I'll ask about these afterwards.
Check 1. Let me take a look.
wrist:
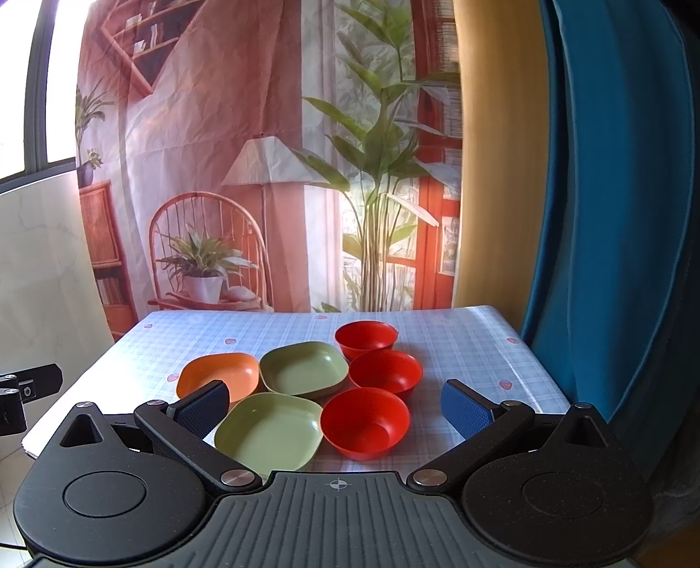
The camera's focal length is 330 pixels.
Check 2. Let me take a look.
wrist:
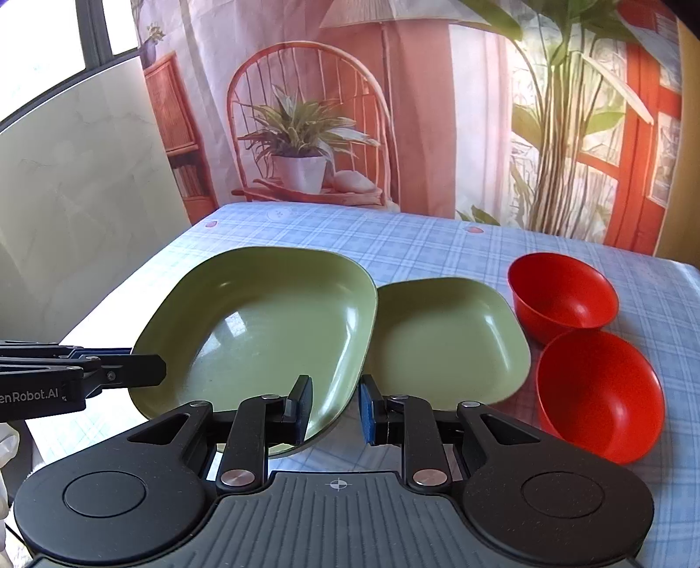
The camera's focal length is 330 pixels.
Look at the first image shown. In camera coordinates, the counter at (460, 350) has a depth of 63.2 centimeters.
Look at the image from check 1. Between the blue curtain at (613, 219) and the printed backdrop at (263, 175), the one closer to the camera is the blue curtain.
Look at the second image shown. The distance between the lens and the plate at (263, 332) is 20.2 centimeters.
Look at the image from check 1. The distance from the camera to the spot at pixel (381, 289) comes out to 87.0 centimeters.
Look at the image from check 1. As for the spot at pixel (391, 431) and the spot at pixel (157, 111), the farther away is the spot at pixel (157, 111).
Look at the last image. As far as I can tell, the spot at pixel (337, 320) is 19.6 centimeters from the camera.
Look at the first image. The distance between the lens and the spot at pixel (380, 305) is 89.2 centimeters.
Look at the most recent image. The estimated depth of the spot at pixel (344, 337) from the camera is 18.6 centimeters.
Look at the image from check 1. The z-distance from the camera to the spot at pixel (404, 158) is 72.1 centimeters.
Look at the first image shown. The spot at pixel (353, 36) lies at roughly 59.5 centimeters from the camera.
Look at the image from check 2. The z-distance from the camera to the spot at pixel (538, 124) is 37.6 centimeters.
